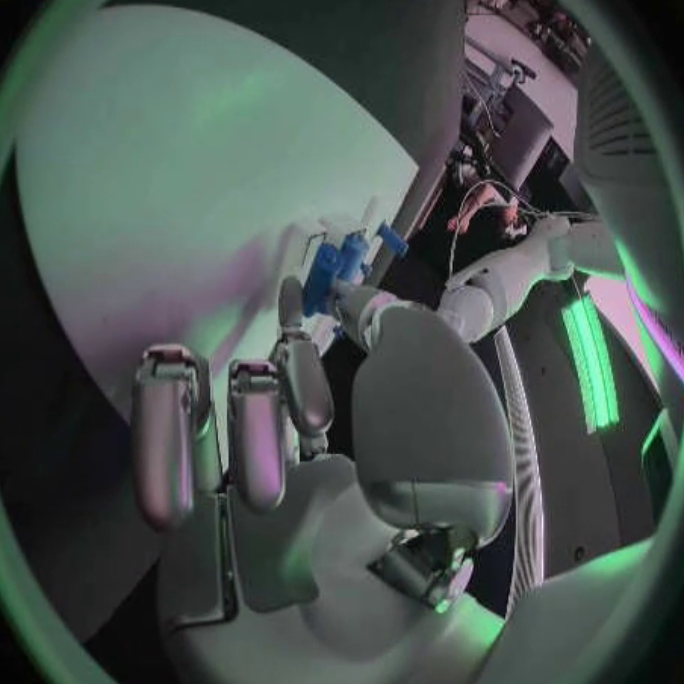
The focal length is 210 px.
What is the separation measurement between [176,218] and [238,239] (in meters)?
0.033

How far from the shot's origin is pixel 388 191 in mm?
211

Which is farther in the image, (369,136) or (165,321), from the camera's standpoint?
(369,136)

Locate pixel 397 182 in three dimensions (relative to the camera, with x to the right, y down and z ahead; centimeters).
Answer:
(7.1, -15.9, 22.1)

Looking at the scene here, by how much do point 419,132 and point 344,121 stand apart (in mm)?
175

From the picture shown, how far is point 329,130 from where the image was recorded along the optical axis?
0.083m

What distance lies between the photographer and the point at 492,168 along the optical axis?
0.501 meters

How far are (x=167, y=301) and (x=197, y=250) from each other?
2.1cm

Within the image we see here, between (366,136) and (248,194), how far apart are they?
0.096 m

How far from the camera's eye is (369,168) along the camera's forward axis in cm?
14.4

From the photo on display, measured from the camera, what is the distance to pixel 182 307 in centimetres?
7.0

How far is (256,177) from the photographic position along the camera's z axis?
2.69 inches

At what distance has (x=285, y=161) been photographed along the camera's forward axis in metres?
0.075

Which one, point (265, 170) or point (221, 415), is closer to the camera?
point (265, 170)

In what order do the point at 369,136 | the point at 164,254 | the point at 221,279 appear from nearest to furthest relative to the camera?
the point at 164,254
the point at 221,279
the point at 369,136

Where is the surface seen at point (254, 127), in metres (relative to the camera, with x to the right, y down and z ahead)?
(-0.030, -0.062, 0.053)

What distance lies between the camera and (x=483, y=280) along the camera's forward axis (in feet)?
1.079

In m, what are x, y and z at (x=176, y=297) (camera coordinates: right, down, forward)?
(-0.066, -0.014, 0.065)

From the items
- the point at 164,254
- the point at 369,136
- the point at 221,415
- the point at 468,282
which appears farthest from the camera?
the point at 468,282

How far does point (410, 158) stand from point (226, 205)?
0.818ft

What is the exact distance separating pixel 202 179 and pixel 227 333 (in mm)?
76

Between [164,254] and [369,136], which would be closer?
[164,254]

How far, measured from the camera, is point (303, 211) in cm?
10.9
